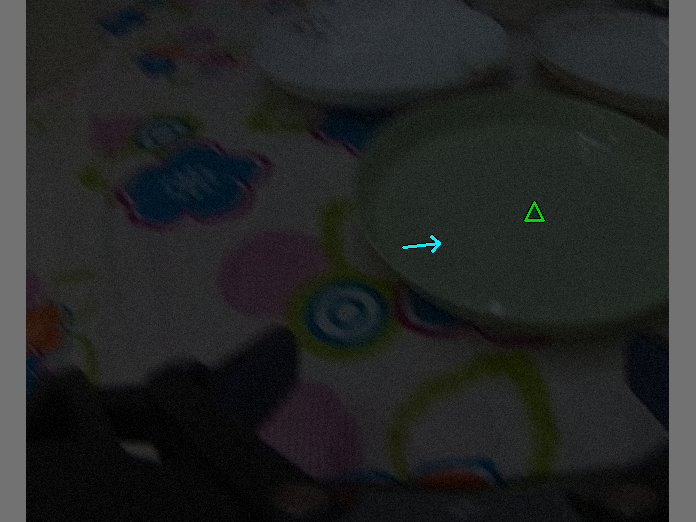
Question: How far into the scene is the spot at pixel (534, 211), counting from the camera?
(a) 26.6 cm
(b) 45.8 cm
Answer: (a)

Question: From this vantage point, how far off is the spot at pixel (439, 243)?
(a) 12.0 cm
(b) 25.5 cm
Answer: (b)

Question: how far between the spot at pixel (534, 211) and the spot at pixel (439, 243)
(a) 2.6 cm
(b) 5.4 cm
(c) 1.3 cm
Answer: (b)

